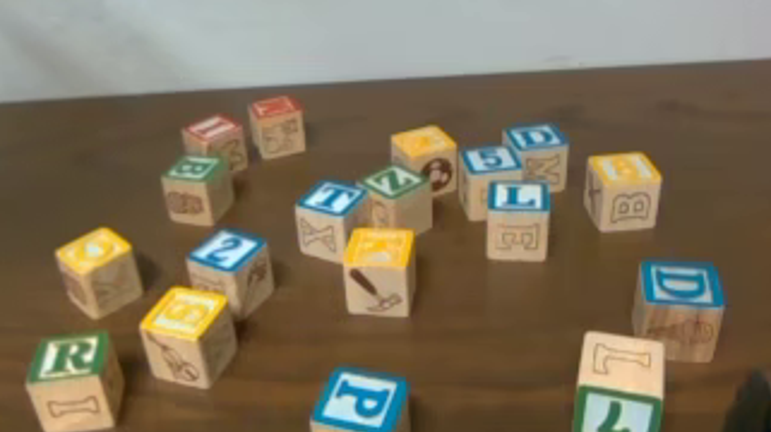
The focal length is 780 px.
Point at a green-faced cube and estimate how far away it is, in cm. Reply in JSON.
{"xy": [75, 385], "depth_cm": 31.5}
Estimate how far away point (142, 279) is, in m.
0.42
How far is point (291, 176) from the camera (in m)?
0.50
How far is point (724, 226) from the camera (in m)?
0.41
